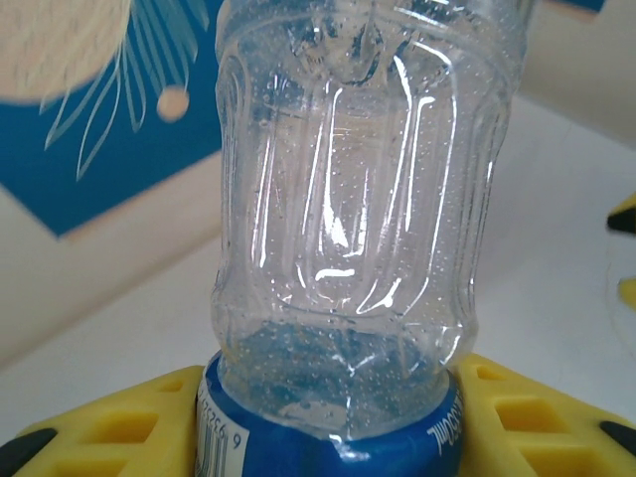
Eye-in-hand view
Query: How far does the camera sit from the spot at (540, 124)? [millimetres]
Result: 657 millimetres
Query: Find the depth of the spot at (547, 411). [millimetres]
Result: 67 millimetres
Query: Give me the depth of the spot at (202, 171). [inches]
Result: 20.3 inches
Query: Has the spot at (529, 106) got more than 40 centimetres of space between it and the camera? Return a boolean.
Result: True
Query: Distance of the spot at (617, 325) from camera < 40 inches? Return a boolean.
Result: True
